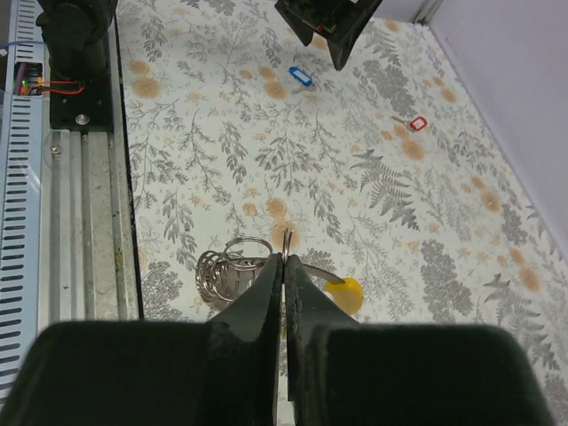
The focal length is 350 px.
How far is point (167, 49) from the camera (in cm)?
54.1
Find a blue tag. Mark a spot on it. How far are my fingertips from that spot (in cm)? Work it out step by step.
Where the fingertips would meet: pixel (285, 260), depth ≈ 14.9 cm
Blue tag: pixel (298, 74), depth ≈ 61.0 cm
Ahead = object depth − fingertip depth = 61.0 − 14.9 = 46.1 cm
Right of the fingertips ≈ 2.1 cm
Down from the fingertips ≈ -26.9 cm
Distance = √(ahead² + right² + down²) = √(46.1² + 2.1² + (-26.9)²) = 53.4 cm
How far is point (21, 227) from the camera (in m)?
0.364
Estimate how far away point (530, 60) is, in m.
0.674
